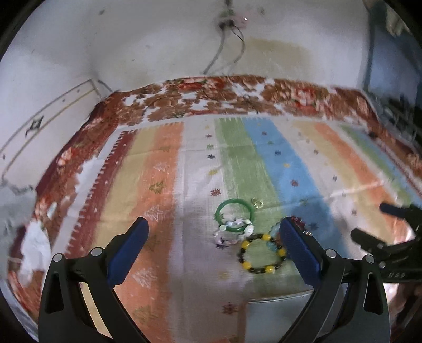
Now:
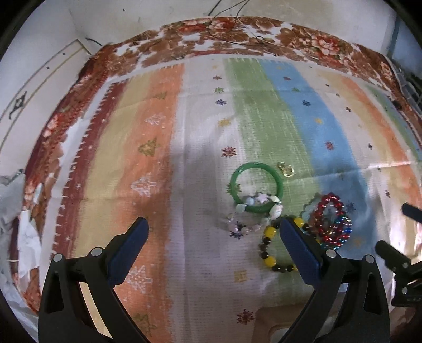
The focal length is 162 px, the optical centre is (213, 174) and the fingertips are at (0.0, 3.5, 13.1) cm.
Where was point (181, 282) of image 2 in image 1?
[179, 279]
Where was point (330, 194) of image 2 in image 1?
[292, 217]
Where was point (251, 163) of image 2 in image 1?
[231, 199]
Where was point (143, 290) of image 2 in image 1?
[149, 285]
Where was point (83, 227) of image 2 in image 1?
[98, 241]
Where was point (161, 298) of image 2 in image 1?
[163, 291]
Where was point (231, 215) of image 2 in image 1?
[216, 232]
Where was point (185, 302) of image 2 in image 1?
[182, 294]
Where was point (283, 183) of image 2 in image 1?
[255, 212]
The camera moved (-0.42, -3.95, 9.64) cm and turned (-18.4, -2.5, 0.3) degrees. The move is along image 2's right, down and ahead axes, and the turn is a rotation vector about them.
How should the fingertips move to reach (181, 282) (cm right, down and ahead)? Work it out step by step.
In image 1: (179, 279)
Lens distortion: significant, but it mostly cancels in the depth
With the camera's turn undone = (179, 279) rotated by (18.4, 2.5, -0.3) degrees = (191, 216)
Disparity in y = 216 - 282 = -66 px
Pixels from centre = 216 - 174 = 42 px
Depth = (focal length · move down - pixels from centre · move ahead) / disparity = (162 · (-3.95) - 42 · 9.64) / (-66) = (-639.9 - 404.88) / (-66) = -1044.78 / (-66) = 15.8 cm
Right of the camera ≈ -3.8 cm
Down from the camera ≈ 12.8 cm
From the fingertips = (right, down, depth) - fingertips = (-3.8, 12.8, 15.8) - (0.0, 3.5, 13.1) = (-3.8, 9.3, 2.7) cm
Between the fingers? no
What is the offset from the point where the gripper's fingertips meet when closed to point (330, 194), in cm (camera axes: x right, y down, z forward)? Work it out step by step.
In image 1: (292, 217)
Lens distortion: too large to triangulate
Depth by eye ≈ 19.0 cm
Right of the camera ≈ 17.0 cm
Down from the camera ≈ 3.0 cm
From the fingertips = (right, down, depth) - fingertips = (17.0, 3.0, 19.0) - (0.0, 3.5, 13.1) = (17.0, -0.5, 5.9) cm
Between the fingers? no
